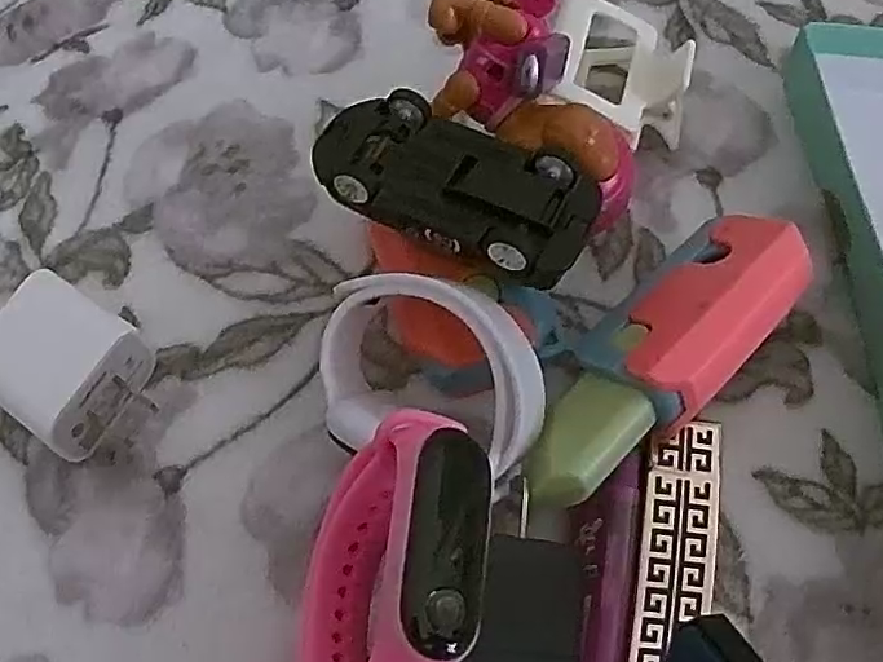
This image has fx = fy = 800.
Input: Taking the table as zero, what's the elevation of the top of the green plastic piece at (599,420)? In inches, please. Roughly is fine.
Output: 1 inch
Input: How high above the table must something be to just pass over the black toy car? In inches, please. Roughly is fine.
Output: 2 inches
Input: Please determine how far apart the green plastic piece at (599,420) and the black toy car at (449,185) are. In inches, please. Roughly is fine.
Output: 3 inches
